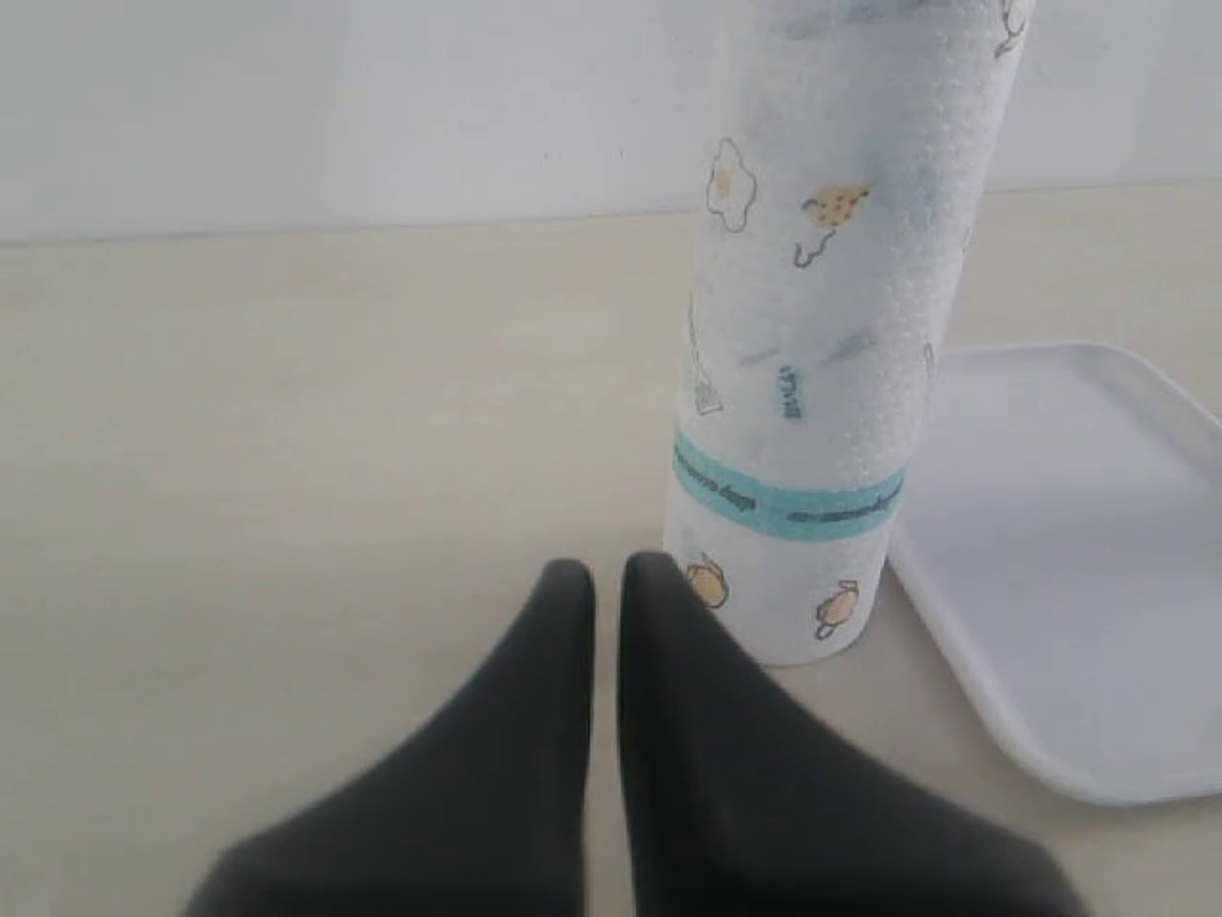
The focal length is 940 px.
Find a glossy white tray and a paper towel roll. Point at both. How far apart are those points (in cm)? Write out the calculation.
Glossy white tray: pixel (1058, 545), depth ~ 39.2 cm
Paper towel roll: pixel (860, 106), depth ~ 23.2 cm
Gap in the image plane ~ 18.0 cm
Depth gap = 39.2 - 23.2 = 16.0 cm
Total distance = sqrt(gap in the image plane**2 + depth gap**2) = sqrt(18.0**2 + 16.0**2) = 24.1 cm
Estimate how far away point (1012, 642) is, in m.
0.348
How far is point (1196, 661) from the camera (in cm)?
34.2
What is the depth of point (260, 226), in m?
0.642
